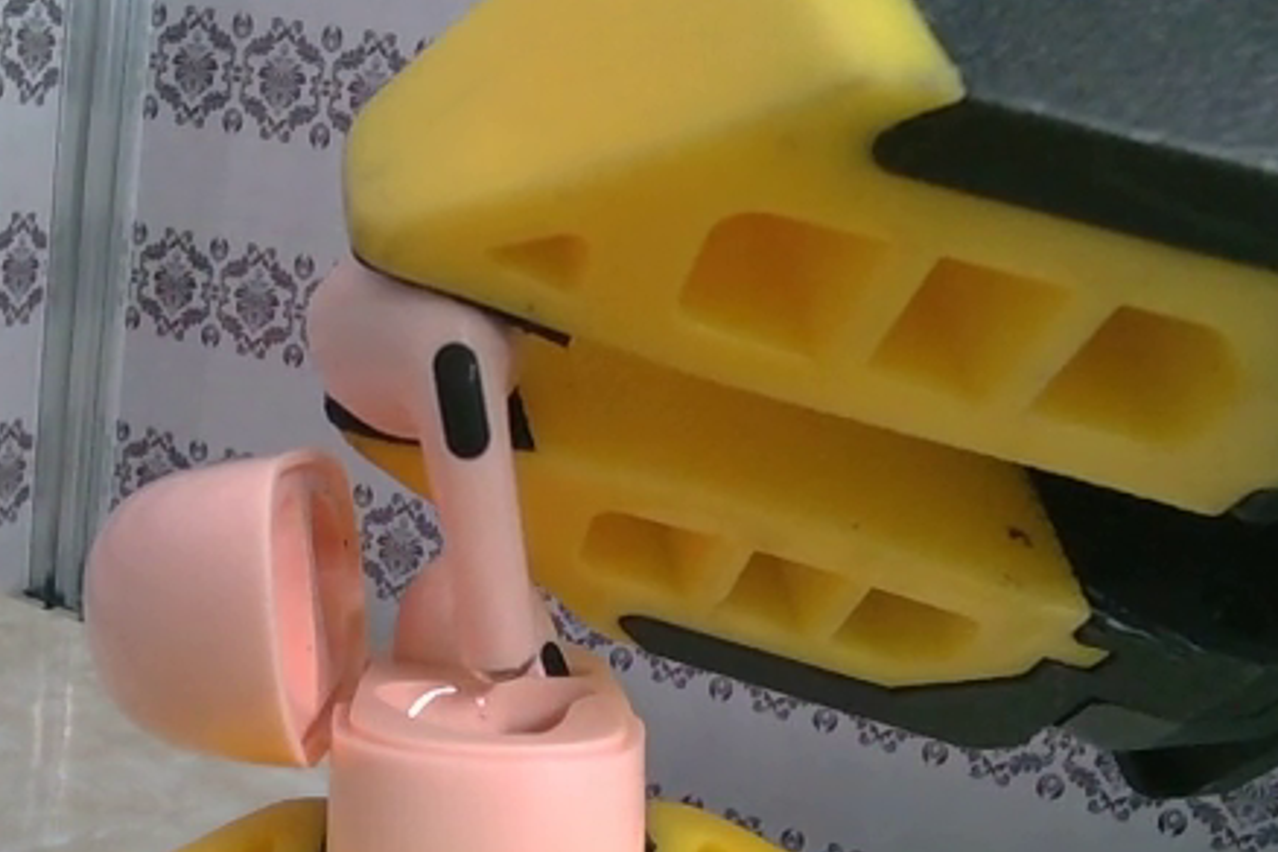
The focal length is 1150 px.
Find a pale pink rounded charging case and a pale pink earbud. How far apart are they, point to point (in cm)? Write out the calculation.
Pale pink rounded charging case: at (482, 841), depth ≈ 6.5 cm
Pale pink earbud: at (412, 360), depth ≈ 7.7 cm
Gap across the image ≈ 2.9 cm
Depth gap = 7.7 - 6.5 = 1.2 cm
Straight-line distance = √(gap across the image² + depth gap²) = √(2.9² + 1.2²) = 3.1 cm
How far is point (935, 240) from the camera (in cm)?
6.4
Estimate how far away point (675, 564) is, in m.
0.099
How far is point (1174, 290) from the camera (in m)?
0.063
